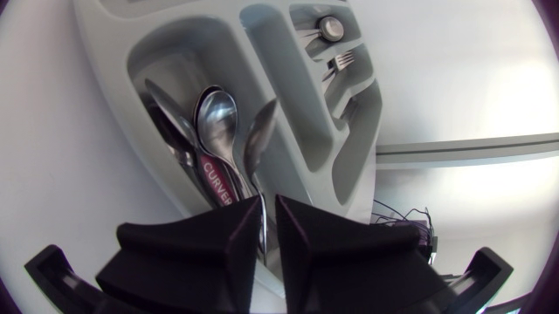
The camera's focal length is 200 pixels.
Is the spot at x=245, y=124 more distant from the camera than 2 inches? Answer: Yes.
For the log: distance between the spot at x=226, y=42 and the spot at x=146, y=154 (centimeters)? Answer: Around 6.9 centimeters.
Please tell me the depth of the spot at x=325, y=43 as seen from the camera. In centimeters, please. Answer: Around 26.6 centimeters.
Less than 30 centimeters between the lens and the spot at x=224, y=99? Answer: Yes.
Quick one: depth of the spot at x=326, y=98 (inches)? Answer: Around 9.5 inches.
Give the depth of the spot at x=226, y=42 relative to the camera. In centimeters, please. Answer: Around 9.3 centimeters.
